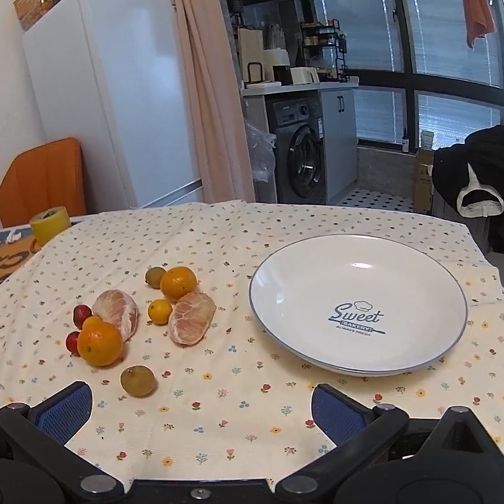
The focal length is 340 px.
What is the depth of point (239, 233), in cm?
48.1
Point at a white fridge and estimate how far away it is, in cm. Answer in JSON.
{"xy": [104, 65], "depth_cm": 85.6}
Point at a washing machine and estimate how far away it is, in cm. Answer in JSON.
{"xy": [296, 118], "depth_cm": 163.4}
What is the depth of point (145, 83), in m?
0.982
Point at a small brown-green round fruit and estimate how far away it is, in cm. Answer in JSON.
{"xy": [138, 380], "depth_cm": 27.4}
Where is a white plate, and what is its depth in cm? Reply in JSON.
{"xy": [357, 305], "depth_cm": 31.8}
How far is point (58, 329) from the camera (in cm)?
37.7
